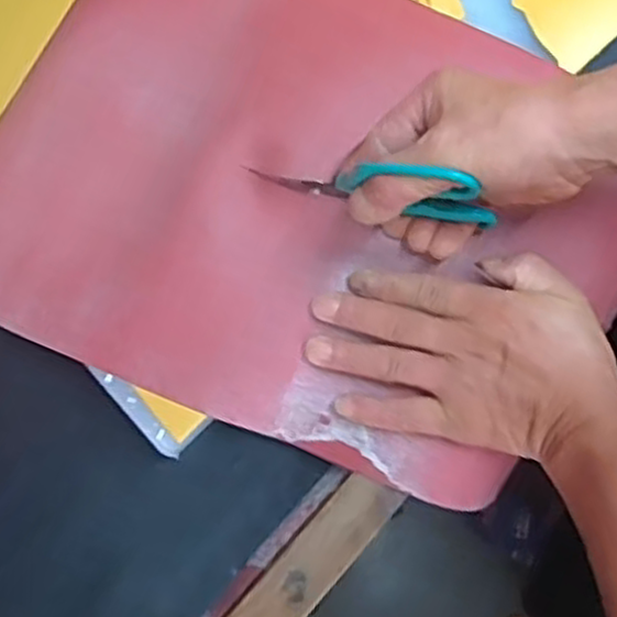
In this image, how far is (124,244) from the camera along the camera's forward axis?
1.665ft

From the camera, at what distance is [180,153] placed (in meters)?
0.509

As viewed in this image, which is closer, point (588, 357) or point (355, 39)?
point (588, 357)

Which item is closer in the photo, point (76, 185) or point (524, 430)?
point (524, 430)

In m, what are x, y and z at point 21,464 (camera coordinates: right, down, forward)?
(-0.179, 0.096, 0.524)

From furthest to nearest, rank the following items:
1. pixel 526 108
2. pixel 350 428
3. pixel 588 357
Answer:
pixel 350 428
pixel 588 357
pixel 526 108

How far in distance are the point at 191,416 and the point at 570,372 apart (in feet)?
0.729

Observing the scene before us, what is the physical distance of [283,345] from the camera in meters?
0.502

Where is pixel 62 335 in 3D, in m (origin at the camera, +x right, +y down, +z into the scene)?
(-0.152, 0.016, 0.508)

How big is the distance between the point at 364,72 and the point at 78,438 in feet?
0.975

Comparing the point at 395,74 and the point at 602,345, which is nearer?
the point at 602,345

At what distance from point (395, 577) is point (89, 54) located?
40.94 inches

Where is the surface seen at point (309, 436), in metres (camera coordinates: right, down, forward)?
(0.001, 0.077, 0.498)

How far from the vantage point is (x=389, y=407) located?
484 millimetres

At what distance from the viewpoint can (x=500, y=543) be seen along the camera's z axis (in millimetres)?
1312

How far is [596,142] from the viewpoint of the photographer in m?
0.375

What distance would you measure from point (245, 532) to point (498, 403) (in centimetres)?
17.5

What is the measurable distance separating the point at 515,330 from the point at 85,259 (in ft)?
0.879

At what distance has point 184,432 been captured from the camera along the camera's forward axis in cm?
48.8

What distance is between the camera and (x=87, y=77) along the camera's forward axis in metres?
0.522

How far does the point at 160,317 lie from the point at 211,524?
0.431 ft

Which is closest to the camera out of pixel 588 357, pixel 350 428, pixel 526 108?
pixel 526 108

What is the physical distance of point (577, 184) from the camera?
0.407 metres
